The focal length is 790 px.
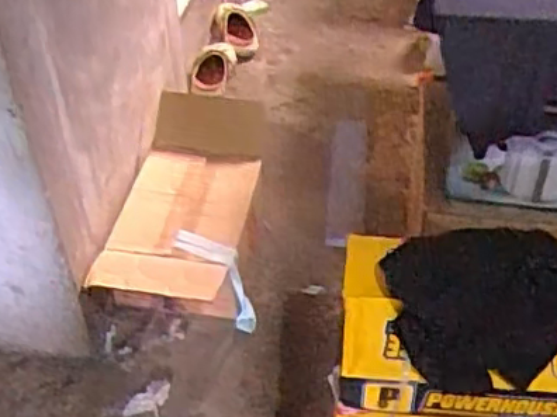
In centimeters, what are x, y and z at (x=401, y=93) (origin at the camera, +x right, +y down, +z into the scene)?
(43.5, -40.3, 279.1)

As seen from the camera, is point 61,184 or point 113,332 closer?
point 61,184

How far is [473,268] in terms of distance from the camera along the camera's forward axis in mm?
1461

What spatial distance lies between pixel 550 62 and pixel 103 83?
3.136 ft

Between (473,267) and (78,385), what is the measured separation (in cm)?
93.9

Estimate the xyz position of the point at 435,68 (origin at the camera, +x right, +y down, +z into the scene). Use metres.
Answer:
(0.477, -0.424, 2.405)

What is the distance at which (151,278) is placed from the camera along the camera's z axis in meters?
1.721

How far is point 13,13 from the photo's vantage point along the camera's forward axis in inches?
54.91

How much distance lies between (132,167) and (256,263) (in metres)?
0.392

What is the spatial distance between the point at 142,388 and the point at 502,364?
84.7cm

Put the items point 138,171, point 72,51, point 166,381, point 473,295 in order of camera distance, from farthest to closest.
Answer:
point 138,171 → point 166,381 → point 72,51 → point 473,295

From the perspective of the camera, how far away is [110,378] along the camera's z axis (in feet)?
5.994

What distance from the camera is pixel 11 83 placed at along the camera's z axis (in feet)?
4.545

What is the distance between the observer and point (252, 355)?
6.197 ft

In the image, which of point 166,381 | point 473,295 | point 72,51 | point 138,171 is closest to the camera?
point 473,295

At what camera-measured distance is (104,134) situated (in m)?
1.858

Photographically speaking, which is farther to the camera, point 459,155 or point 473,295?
point 459,155

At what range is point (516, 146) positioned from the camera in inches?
65.82

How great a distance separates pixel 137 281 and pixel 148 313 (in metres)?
0.242

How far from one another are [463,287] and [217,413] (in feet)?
2.212

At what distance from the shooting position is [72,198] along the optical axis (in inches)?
66.71

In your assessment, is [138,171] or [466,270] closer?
[466,270]

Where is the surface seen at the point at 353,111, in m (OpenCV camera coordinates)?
(0.251, -0.319, 2.631)
